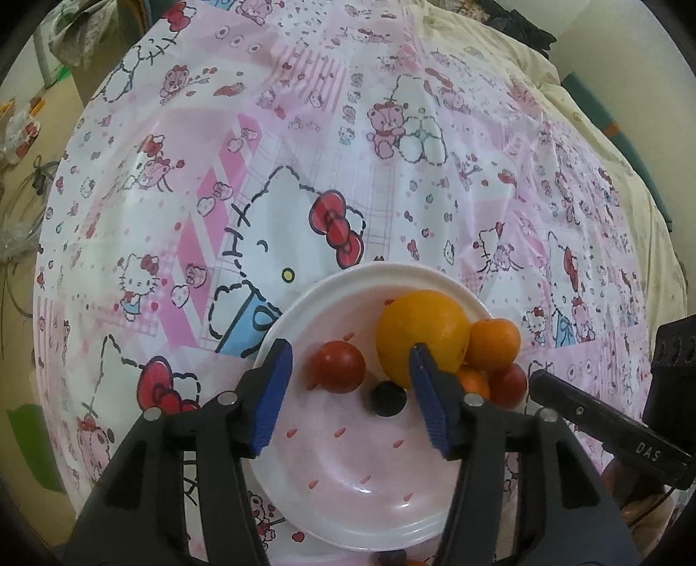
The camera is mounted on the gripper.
To grasp the tomato at (337, 365), the gripper must open about 3.7 cm.
Of the dark grape at (388, 398) and the pink cloth at (304, 174), the one with the larger depth is the pink cloth.
As the crow flies, the white bowl at (374, 510) to the tomato at (337, 365) is 10.9 cm.
